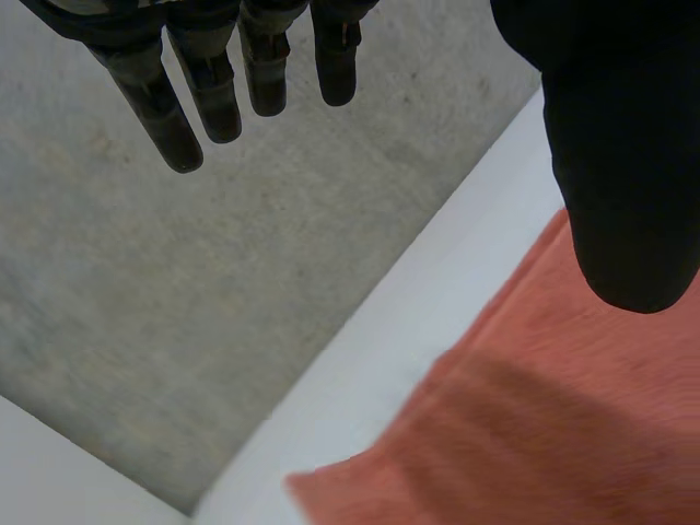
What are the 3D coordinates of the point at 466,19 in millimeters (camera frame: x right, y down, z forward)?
(184, -395, 680)

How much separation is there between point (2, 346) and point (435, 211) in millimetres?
619

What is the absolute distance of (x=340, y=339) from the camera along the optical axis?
0.605 metres

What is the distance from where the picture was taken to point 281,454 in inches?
18.86

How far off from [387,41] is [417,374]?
1.704 ft

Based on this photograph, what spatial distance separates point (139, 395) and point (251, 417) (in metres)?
0.154

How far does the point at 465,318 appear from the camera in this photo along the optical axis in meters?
0.367

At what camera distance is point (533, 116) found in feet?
2.074

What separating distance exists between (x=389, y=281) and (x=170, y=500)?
0.432 m

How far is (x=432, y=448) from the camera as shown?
0.905ft

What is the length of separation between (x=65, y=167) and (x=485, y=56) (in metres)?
0.639

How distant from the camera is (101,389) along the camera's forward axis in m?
0.568

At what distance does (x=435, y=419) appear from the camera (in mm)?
296

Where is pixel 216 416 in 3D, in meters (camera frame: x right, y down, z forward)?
(-0.191, 0.212, 0.605)

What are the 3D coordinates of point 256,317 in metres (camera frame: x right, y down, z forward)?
(-0.135, 0.074, 0.614)

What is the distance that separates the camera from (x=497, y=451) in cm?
23.4

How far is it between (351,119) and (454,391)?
46.0 cm

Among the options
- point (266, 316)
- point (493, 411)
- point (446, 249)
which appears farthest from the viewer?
point (266, 316)

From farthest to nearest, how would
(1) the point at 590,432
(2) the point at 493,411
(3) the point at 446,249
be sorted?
(3) the point at 446,249, (2) the point at 493,411, (1) the point at 590,432

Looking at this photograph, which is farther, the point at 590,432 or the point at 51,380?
the point at 51,380

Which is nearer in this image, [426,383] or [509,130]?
[426,383]

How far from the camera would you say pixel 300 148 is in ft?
2.038

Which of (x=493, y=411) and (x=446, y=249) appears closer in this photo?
(x=493, y=411)
